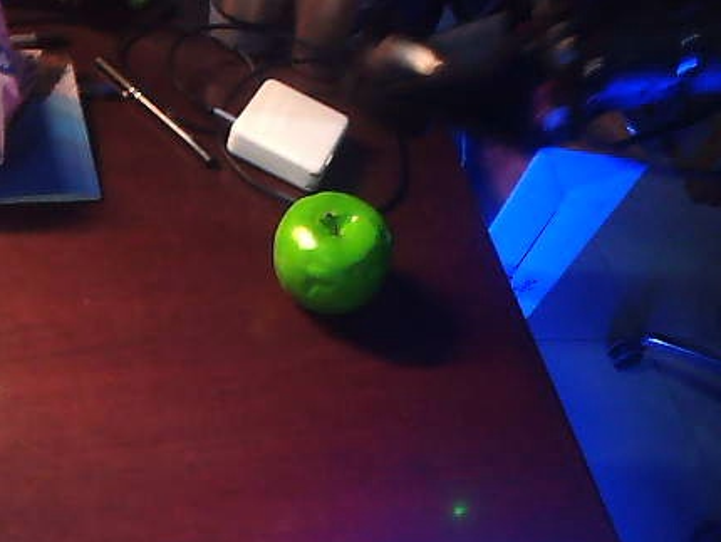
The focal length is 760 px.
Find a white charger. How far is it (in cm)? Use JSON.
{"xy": [287, 133], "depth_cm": 60.5}
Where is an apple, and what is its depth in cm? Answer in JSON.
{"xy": [331, 240], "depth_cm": 49.4}
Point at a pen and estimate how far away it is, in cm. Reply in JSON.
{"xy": [104, 66], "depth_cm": 62.9}
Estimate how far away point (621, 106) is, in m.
0.412
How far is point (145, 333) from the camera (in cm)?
49.2
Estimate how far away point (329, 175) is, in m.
0.632
